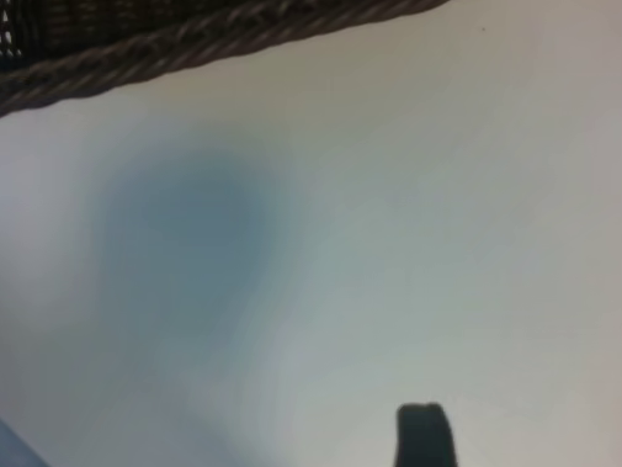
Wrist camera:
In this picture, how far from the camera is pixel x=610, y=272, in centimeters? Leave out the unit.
25.6
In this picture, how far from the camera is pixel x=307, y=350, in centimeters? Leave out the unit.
29.2
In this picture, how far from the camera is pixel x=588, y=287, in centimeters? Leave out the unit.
25.8
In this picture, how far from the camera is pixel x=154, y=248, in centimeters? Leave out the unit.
31.7
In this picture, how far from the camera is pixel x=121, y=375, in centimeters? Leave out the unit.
32.0
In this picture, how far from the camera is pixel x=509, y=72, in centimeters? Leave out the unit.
26.8
